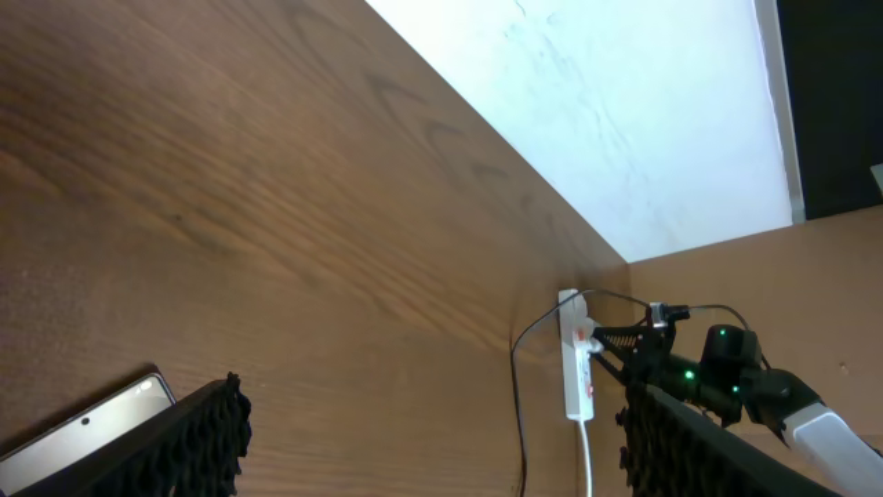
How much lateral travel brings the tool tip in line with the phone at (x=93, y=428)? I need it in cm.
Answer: Left by 18.4 cm.
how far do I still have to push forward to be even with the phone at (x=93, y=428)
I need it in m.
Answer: Approx. 0.097 m.
